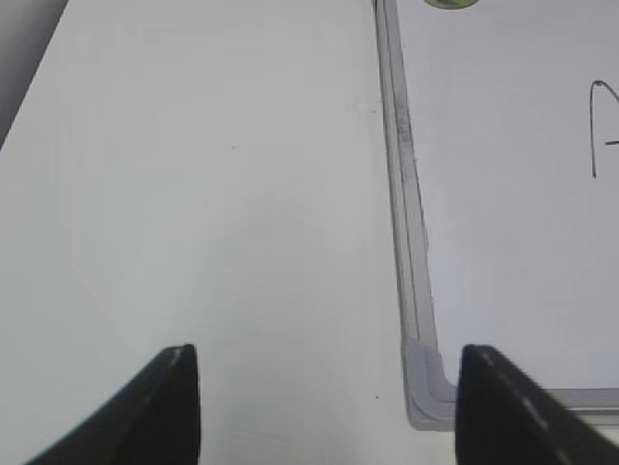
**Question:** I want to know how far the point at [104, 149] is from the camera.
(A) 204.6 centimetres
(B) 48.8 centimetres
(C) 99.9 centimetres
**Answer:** B

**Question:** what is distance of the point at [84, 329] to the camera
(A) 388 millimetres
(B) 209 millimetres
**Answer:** A

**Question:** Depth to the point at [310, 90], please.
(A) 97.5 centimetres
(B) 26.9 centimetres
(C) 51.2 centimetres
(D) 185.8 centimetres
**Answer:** C

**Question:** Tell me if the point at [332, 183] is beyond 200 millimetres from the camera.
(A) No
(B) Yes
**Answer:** B

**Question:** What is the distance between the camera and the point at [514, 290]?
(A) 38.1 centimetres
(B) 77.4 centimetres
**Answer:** A

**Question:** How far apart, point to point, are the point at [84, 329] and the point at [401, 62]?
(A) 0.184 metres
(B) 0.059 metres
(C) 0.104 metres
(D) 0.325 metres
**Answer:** D

